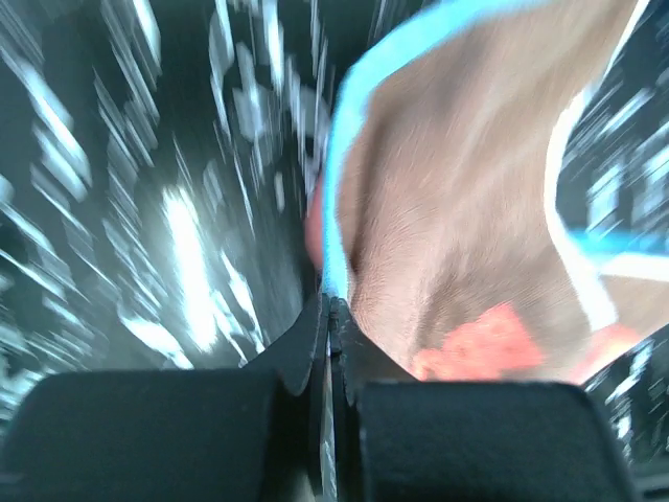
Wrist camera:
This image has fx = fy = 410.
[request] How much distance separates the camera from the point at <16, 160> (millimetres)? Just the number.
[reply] 236
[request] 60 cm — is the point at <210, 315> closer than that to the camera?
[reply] yes
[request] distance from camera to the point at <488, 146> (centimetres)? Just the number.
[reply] 22.9
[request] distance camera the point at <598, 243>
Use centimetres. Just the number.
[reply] 29.3
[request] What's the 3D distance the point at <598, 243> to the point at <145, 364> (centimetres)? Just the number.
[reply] 33.1
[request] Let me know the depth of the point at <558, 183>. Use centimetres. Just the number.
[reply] 28.6
